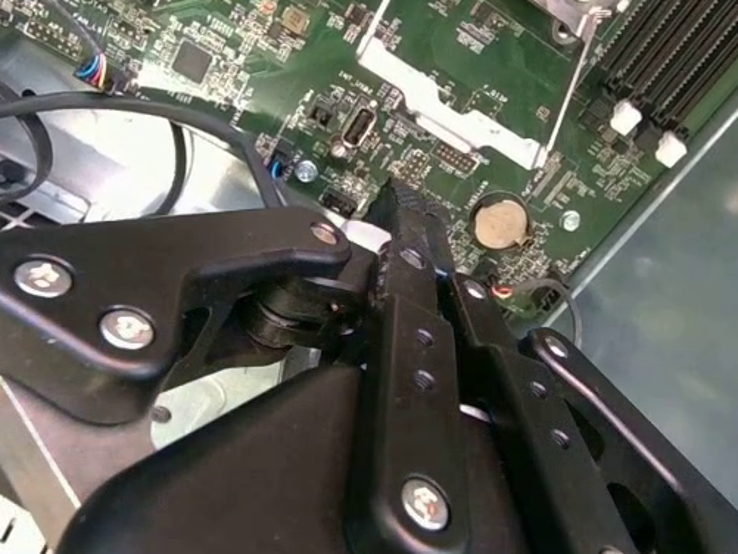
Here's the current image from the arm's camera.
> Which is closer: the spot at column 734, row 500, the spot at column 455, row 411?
spot at column 455, row 411
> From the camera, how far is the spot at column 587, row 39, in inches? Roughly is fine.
7
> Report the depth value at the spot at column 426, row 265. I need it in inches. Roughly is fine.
5
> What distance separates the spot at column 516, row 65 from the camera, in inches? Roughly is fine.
8
